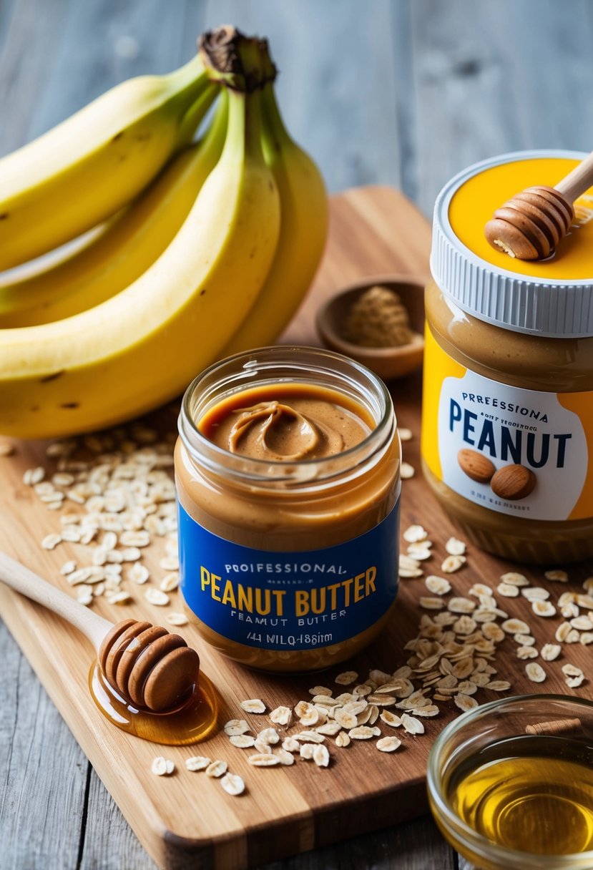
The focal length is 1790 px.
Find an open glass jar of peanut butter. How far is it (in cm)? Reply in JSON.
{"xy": [287, 506], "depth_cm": 56.9}
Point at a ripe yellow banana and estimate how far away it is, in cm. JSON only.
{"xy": [291, 233], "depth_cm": 71.7}
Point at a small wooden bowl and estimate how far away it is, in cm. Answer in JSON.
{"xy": [376, 355], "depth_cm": 72.3}
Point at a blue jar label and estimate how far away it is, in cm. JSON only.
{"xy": [289, 585], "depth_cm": 57.6}
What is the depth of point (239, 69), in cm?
68.6
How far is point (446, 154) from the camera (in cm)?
95.3
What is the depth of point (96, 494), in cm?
69.4
